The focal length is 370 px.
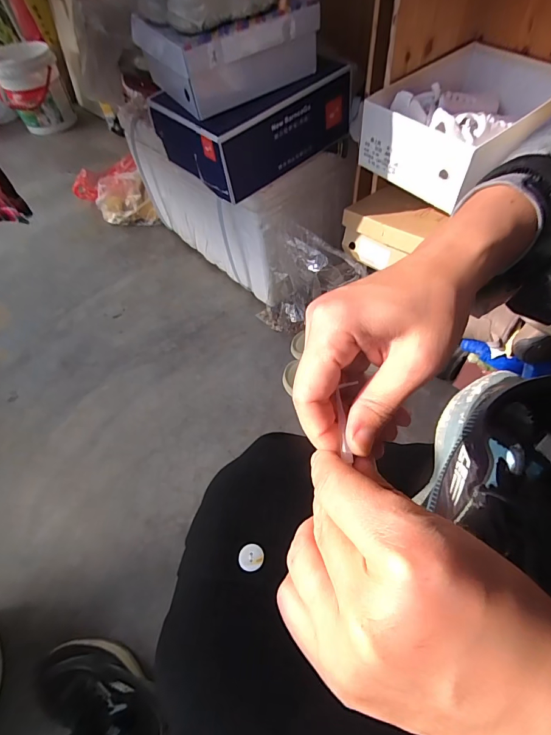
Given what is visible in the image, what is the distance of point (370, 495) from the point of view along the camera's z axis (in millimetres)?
129

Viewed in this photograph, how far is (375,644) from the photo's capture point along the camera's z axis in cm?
10.5

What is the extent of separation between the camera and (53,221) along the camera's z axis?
120.2 cm

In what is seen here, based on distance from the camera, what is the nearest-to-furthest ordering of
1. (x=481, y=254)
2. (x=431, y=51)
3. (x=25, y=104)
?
(x=481, y=254) → (x=431, y=51) → (x=25, y=104)

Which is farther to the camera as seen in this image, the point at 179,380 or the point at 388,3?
the point at 179,380

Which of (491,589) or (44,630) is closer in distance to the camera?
(491,589)

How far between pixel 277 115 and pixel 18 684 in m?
1.034

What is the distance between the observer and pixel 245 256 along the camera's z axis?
0.894 m

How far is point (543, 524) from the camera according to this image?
0.728ft

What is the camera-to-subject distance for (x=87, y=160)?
138.7cm

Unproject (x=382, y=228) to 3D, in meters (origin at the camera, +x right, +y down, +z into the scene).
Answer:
(0.190, -0.246, 0.645)

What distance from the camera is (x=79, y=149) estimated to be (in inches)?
57.13

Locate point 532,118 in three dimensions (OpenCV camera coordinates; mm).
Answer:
(359, -346, 502)

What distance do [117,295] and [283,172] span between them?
60.7 centimetres

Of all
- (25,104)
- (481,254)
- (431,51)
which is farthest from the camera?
(25,104)

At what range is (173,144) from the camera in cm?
69.4

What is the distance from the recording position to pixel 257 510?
1.055ft

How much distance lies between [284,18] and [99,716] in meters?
1.053

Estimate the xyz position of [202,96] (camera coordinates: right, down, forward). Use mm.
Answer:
(-115, -433, 602)

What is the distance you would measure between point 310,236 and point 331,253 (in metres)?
0.054

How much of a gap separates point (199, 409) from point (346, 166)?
2.072 feet

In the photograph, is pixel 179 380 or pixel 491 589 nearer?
pixel 491 589

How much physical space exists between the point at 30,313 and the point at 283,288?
0.724 m
